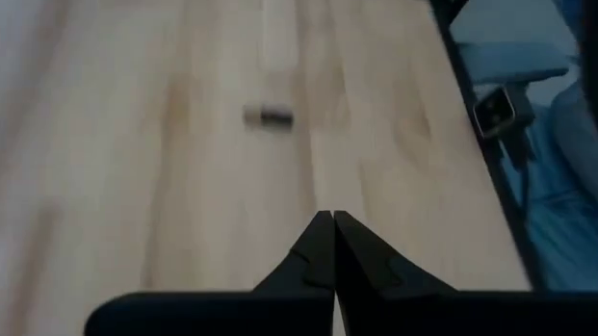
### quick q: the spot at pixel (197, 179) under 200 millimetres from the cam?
no

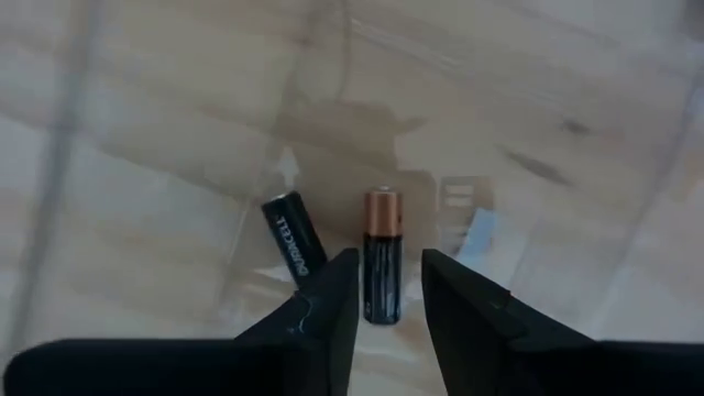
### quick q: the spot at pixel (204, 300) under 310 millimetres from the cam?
yes

